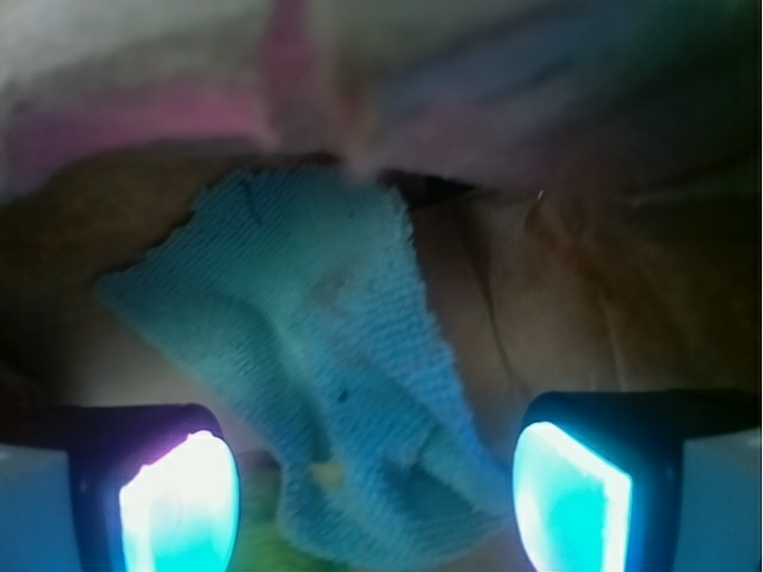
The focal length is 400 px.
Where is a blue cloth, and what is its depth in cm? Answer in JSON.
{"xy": [287, 297], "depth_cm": 11.3}
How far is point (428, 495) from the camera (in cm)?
8.9
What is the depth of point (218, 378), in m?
0.105
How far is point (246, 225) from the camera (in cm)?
11.6
